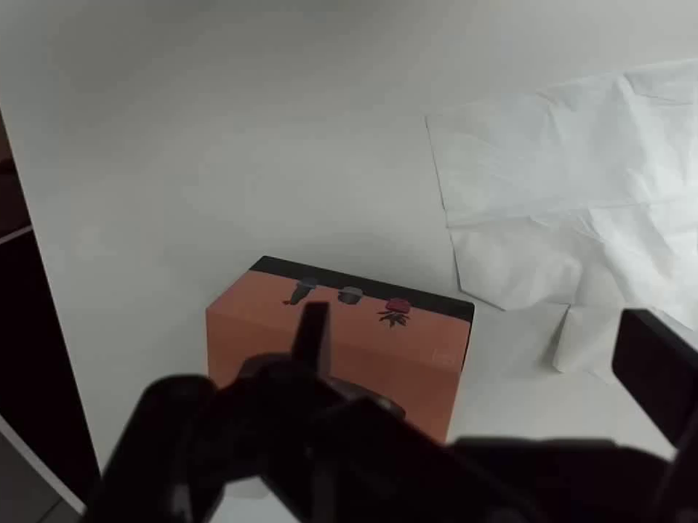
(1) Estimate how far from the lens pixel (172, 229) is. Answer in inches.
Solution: I'd say 24.5 in.
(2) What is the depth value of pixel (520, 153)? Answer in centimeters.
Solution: 47.3 cm, roughly.
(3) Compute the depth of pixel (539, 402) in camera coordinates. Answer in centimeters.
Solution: Approximately 58.2 cm.
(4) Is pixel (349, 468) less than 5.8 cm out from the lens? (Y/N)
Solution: N
